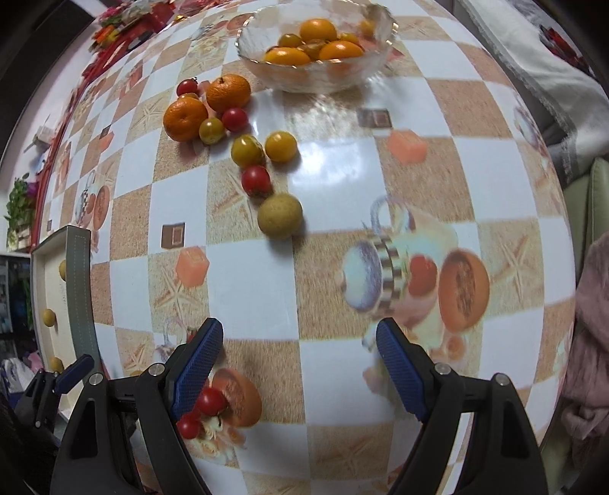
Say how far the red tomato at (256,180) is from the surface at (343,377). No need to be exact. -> 135 millimetres
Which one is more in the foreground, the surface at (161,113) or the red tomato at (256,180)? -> the red tomato at (256,180)
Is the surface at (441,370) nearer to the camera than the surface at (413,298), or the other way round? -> the surface at (441,370)
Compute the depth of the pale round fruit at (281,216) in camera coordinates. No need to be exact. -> 127 millimetres
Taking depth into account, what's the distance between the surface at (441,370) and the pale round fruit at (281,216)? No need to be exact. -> 107 millimetres
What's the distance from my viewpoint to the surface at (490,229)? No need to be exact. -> 119 millimetres
